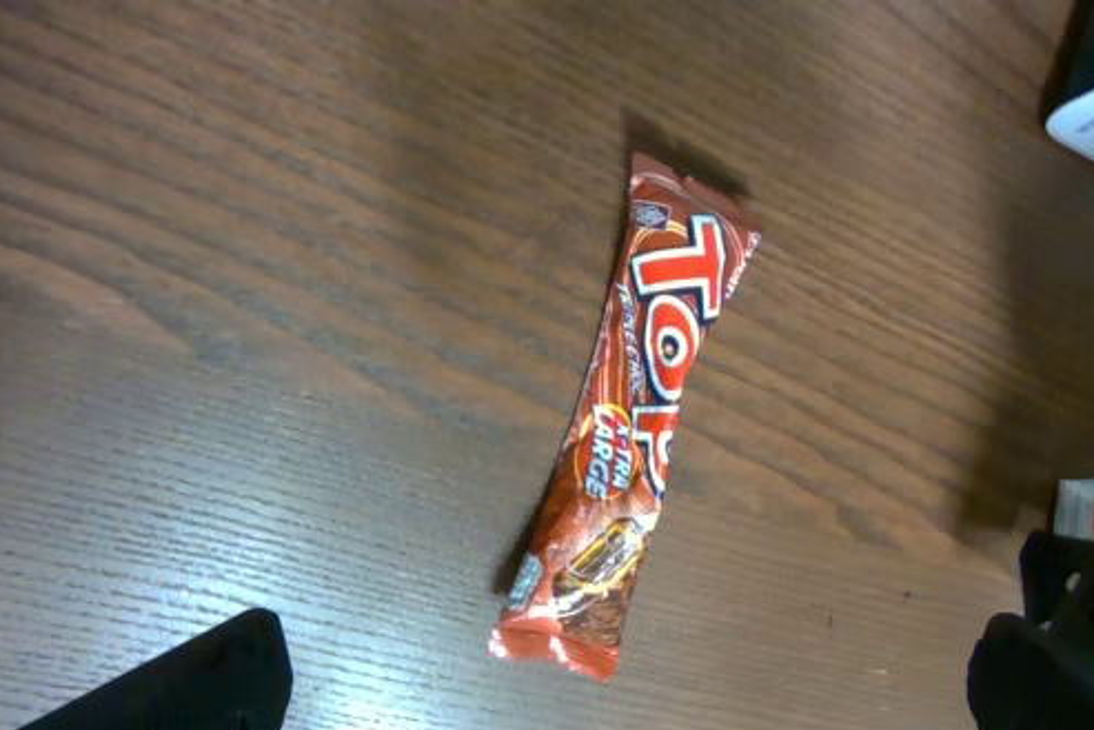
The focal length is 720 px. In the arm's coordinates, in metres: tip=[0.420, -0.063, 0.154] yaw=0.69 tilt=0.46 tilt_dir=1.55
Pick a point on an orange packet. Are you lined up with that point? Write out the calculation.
Orange packet: at (691, 240)
Going straight down, the gripper lands at: (475, 449)
Gap right in the picture ≈ 0.062 m
Gap up in the picture ≈ 0.069 m
Picture right, in the arm's axes = (cos(yaw), sin(yaw)) = (cos(0.69), sin(0.69)) = (0.771, 0.637)
Picture up, in the arm's axes = (-sin(yaw), cos(yaw)) = (-0.637, 0.771)
Move = gap right × picture right + gap up × picture up = 0.062 × (0.771, 0.637) + 0.069 × (-0.637, 0.771) = (0.004, 0.093) m
Goal = tip + move = (0.420, -0.063) + (0.004, 0.093) = (0.424, 0.030) m
Length of the move = √(0.004² + 0.093²) = 0.093 m
Lined up (within 0.02 m)? 0.093 ≥ 0.02, so no
